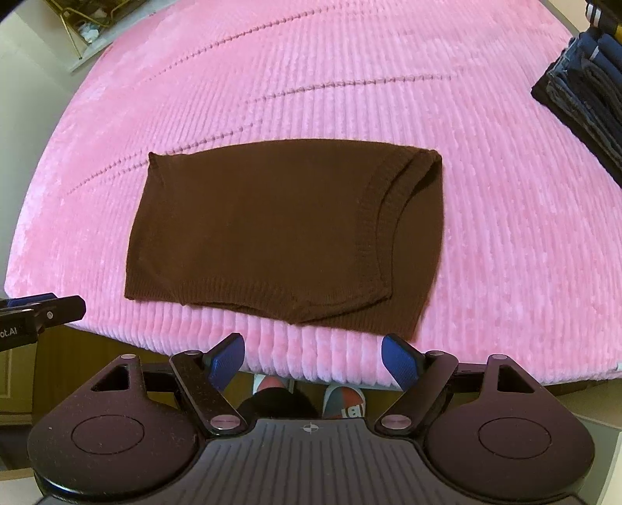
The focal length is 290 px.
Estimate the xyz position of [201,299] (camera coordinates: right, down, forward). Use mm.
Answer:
(-136, 38, 356)

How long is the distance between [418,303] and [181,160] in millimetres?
421

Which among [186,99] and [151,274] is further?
[186,99]

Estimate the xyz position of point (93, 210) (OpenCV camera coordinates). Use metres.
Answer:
(-0.447, -0.125, 0.476)

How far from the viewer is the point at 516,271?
0.927 feet

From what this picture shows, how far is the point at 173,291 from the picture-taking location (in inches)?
14.59

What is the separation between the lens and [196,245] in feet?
1.244

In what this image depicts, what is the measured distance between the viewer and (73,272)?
0.449 metres

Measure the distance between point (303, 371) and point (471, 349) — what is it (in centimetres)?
18.9

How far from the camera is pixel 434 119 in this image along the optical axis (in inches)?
13.89

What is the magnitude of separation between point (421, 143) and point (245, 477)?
0.407 m

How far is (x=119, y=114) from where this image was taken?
55.2 centimetres

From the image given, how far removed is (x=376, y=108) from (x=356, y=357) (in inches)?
13.67

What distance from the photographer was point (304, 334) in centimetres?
31.9

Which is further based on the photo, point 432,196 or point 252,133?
point 252,133

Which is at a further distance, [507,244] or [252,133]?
[252,133]

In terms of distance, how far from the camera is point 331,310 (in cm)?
31.5
